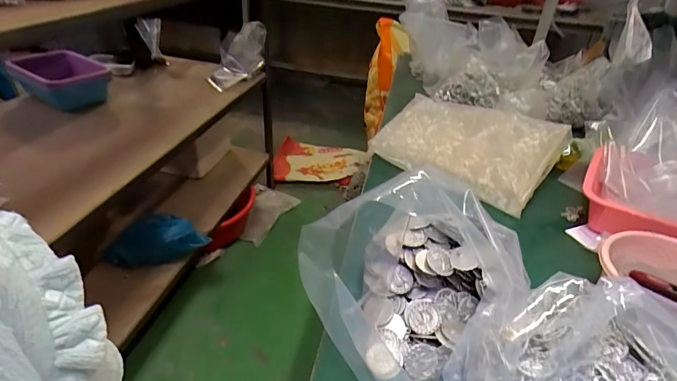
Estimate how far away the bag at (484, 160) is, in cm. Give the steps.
Opposite edges: (397, 113), (546, 176)
Actual size ≈ 32.8 cm
Apparent size = √((546 - 397)² + (176 - 113)²) = 162 px
Focal length ≈ 400 px
Depth = focal length × actual size / apparent size = 400 × 32.8 / 162 = 81.0 cm
